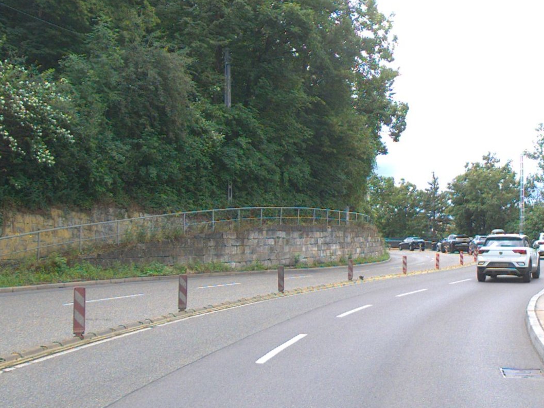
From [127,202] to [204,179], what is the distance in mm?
4781

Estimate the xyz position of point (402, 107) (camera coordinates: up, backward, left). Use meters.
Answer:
(6.14, -55.01, -8.66)

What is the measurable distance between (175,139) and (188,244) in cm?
494

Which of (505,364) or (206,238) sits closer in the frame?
(505,364)

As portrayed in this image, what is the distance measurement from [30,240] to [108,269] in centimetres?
252

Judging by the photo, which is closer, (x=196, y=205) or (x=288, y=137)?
(x=196, y=205)

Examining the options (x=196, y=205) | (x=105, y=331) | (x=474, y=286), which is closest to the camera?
(x=105, y=331)

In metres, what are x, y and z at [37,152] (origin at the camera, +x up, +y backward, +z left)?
(1.44, -25.20, 6.88)

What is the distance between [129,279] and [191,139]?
28.0 ft

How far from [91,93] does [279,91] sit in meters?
11.9

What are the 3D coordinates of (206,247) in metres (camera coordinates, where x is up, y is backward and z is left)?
(-1.59, -32.12, 2.51)

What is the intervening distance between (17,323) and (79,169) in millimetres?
14353

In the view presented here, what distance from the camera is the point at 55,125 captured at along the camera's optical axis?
84.3 feet

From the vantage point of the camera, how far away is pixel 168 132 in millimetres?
32267

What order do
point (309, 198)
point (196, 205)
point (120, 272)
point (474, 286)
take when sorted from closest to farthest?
1. point (474, 286)
2. point (120, 272)
3. point (196, 205)
4. point (309, 198)

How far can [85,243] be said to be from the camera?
2845cm

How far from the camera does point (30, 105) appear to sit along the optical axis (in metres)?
24.5

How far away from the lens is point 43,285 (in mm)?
22458

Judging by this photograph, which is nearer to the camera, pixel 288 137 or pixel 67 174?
pixel 67 174

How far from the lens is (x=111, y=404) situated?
7.58 m

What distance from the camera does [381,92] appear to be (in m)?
46.1

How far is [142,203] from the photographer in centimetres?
3171

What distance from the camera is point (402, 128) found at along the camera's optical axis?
53.1 meters
